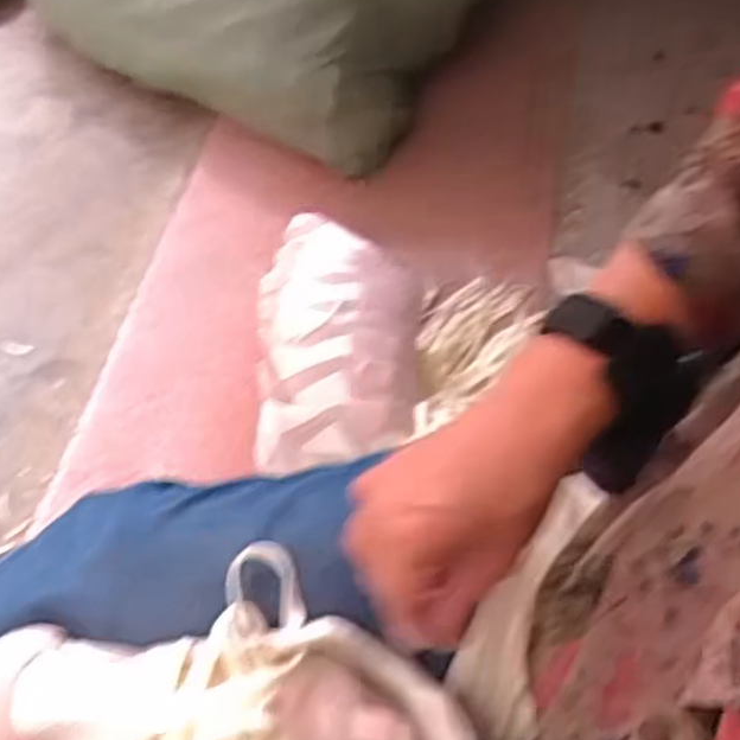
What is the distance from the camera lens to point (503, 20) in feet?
4.720

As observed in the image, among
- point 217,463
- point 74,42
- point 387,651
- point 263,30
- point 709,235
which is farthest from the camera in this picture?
point 74,42

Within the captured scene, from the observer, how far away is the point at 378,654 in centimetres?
43.8

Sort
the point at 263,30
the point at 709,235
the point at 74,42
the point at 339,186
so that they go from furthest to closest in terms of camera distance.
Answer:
the point at 74,42
the point at 339,186
the point at 263,30
the point at 709,235

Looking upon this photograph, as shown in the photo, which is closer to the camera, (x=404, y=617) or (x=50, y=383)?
(x=404, y=617)

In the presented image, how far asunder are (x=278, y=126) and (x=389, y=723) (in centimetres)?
93.6

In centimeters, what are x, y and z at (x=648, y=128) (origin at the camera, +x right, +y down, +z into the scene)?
(43.1, -38.5, 147.0)

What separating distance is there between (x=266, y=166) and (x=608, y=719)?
0.979m

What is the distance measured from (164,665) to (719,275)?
0.299 meters

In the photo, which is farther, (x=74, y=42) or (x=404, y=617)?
(x=74, y=42)

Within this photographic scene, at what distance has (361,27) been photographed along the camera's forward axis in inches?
46.00

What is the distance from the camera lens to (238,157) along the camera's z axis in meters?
1.204

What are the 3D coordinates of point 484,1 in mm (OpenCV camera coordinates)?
(162, -552, 1346)

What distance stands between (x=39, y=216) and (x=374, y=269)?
505mm

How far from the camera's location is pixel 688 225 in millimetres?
371

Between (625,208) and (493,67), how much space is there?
0.313m

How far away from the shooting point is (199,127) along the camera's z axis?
4.195 feet

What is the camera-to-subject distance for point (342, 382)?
874 mm

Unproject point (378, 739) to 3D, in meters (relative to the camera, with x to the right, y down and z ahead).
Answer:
(0.002, 0.171, 0.411)

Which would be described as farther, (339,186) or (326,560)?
(339,186)

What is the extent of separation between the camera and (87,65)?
53.86 inches

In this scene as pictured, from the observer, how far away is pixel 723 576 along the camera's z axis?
340 mm

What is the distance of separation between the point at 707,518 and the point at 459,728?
0.524 feet
